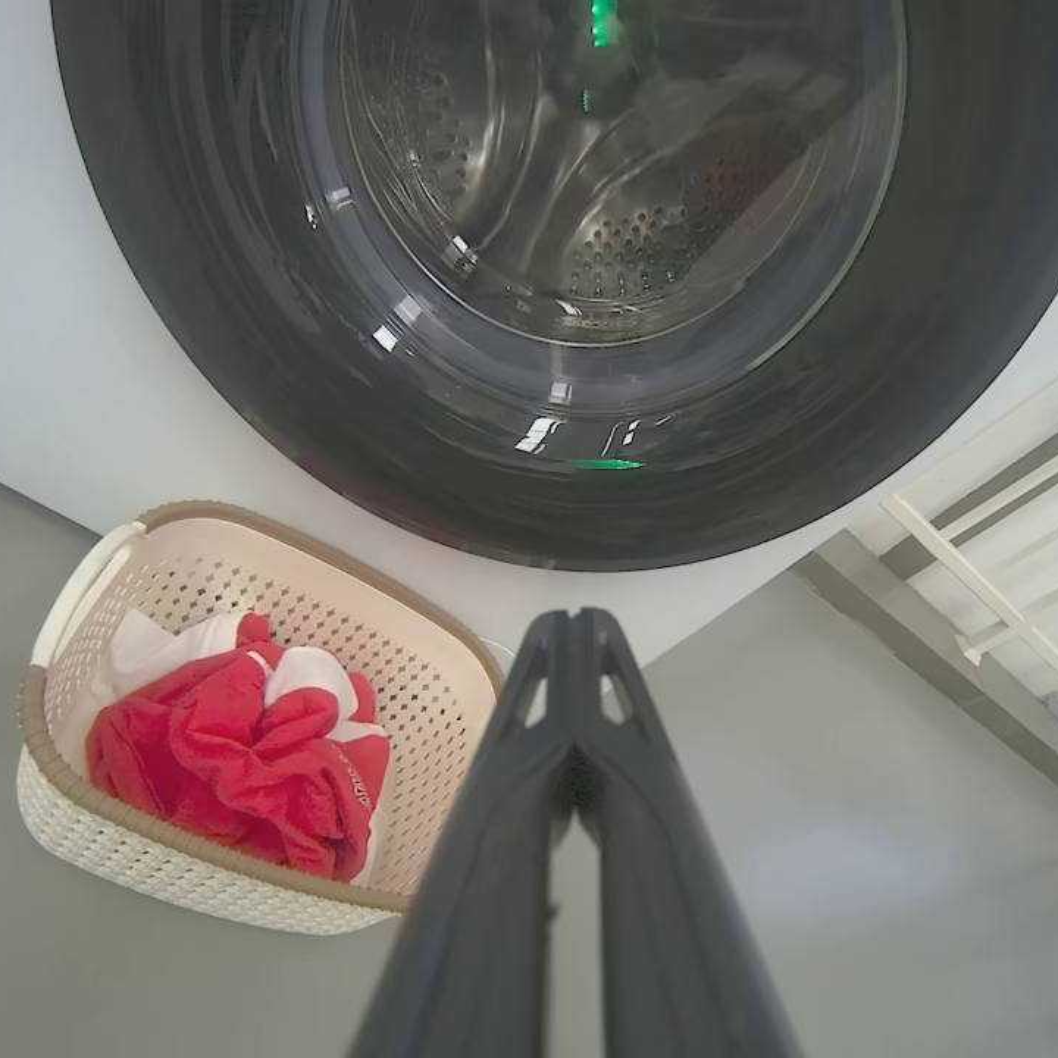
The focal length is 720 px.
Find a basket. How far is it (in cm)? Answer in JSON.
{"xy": [202, 560], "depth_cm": 49.2}
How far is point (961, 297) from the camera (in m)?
0.348
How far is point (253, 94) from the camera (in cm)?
32.8
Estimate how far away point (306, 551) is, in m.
0.512
